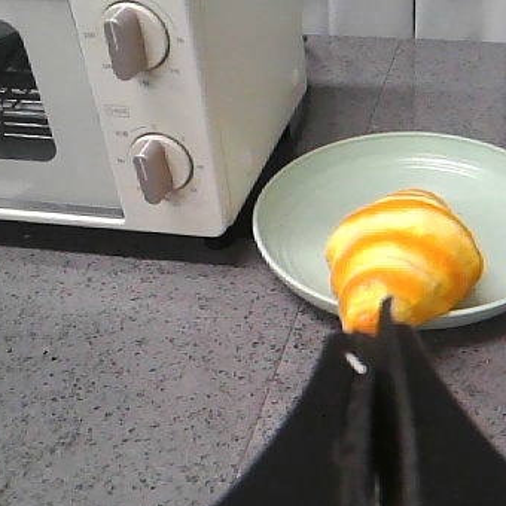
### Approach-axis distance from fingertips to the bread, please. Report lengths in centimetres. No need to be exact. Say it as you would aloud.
twenty-three centimetres

